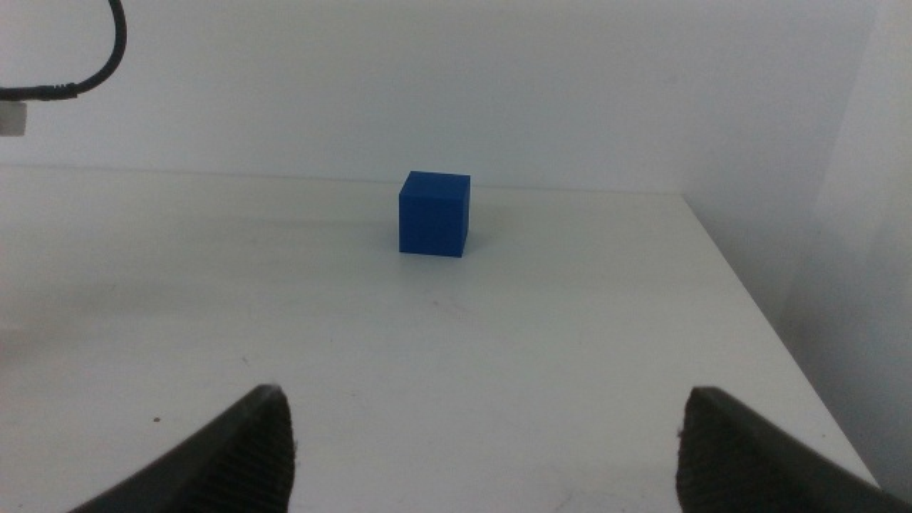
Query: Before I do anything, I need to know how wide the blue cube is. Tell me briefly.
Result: Just about 53 millimeters.
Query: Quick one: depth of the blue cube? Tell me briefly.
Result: 489 millimeters or so.
